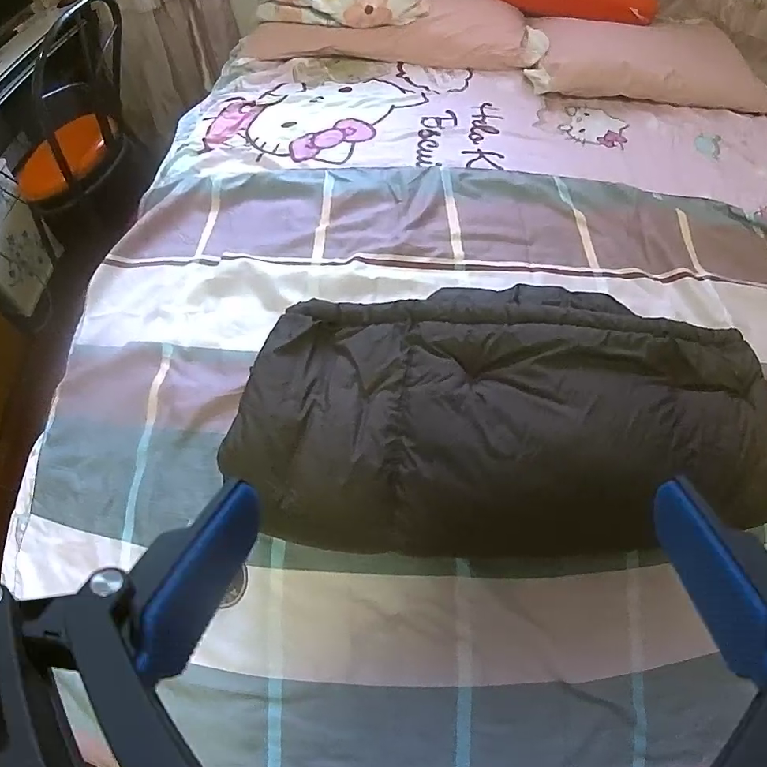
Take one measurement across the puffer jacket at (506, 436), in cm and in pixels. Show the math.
Actual size: about 28.9 cm
Opposite edges: (505, 291), (508, 556)
Size in the image = sqrt((508 - 505)^2 + (556 - 291)^2) = 265 px
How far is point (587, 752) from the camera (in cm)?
39.9
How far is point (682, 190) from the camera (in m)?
0.835
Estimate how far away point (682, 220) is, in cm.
78.6
